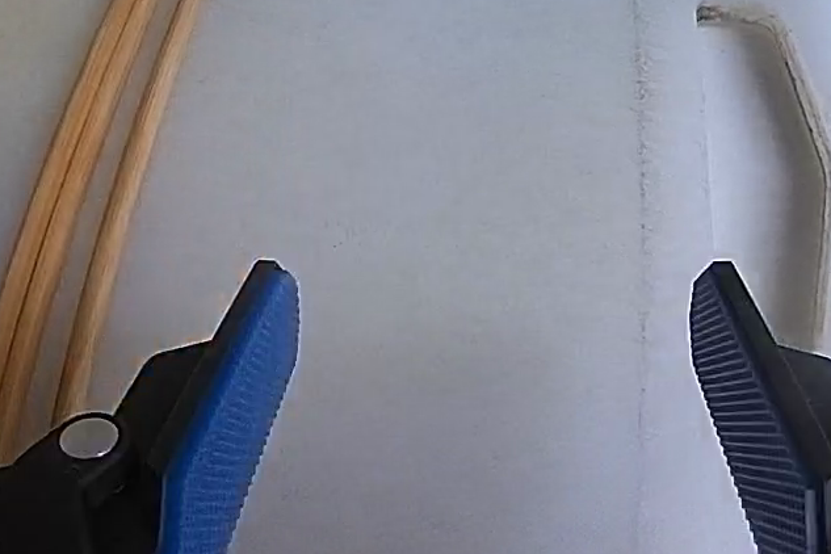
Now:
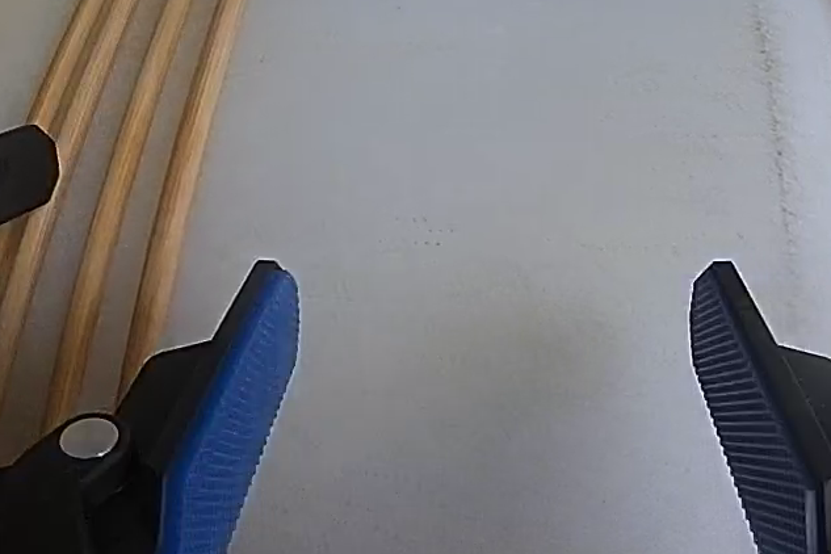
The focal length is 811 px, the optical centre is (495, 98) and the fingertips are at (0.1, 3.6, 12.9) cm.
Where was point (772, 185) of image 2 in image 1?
[635, 204]
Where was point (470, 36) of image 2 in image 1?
[387, 64]
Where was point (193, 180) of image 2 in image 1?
[137, 186]
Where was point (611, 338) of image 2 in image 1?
[517, 346]
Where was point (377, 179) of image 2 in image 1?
[299, 192]
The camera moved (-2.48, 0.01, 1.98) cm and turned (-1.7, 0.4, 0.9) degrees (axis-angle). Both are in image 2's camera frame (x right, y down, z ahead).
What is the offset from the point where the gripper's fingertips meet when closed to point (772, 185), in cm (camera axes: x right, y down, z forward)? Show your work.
In image 1: (635, 204)
Lens distortion: small
Corrected for the turn = (635, 204) rotated by (1.7, -0.4, -0.9) degrees = (630, 177)
Shift in x = 630 − 772 = -142 px
Pixels from centre = 630 − 495 = 135 px
Depth = (focal length × move right − pixels from centre × move ahead) ÷ shift = (811 × (-2.48) − 135 × 1.98) ÷ (-142) = (-2011.28 − 267.3) ÷ (-142) = -2278.58 ÷ (-142) = 16.0 cm
Right of the camera ≈ 5.8 cm
Down from the camera ≈ 1.8 cm
Offset = (right, down, depth) − fingertips = (5.8, 1.8, 16.0) − (0.1, 3.6, 12.9) = (5.7, -1.8, 3.1) cm
If I closed now, would that point be between the fingertips? no
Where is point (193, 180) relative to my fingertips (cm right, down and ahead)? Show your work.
In image 1: (137, 186)
Lens distortion: too large to triangulate
Estimated depth ≈ 17.3 cm
Right of the camera ≈ -6.8 cm
Down from the camera ≈ 1.9 cm
Offset = (right, down, depth) − fingertips = (-6.8, 1.9, 17.3) − (0.1, 3.6, 12.9) = (-6.9, -1.7, 4.4) cm
If I closed now, would that point be between the fingertips? no
